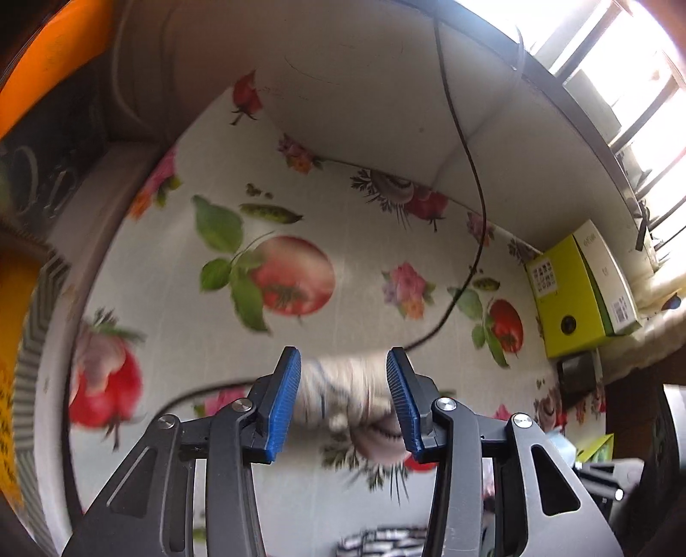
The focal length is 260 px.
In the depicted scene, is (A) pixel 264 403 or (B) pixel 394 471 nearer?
(A) pixel 264 403

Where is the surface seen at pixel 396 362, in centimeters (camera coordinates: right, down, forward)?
(2.3, 3.1, 10.5)

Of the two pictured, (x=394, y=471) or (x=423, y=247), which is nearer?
(x=394, y=471)

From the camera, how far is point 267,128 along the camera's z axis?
0.690 feet

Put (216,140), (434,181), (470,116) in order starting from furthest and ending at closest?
1. (434,181)
2. (470,116)
3. (216,140)

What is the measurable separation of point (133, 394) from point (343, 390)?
13.3 centimetres

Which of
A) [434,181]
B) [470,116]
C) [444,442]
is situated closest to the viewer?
[444,442]

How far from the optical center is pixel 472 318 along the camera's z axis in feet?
0.807

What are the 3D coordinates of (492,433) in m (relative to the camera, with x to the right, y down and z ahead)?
(0.047, 0.045, 0.063)

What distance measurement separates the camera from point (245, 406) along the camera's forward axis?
76 mm

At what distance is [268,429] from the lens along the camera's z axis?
0.069 meters

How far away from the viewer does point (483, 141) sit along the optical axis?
8.39 inches

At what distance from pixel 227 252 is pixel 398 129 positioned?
19.5cm

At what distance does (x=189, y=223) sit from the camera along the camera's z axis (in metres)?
0.156

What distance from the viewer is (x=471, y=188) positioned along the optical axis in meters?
0.276

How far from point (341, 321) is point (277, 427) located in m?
0.129

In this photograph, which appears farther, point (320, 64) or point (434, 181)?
point (434, 181)

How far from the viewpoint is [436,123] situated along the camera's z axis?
0.208 metres

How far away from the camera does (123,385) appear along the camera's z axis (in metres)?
0.113

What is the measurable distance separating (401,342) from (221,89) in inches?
11.10

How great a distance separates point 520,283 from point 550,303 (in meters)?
0.055

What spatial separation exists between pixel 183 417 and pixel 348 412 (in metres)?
0.106

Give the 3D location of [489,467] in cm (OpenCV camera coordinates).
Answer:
(14.4, 17.5, 18.2)
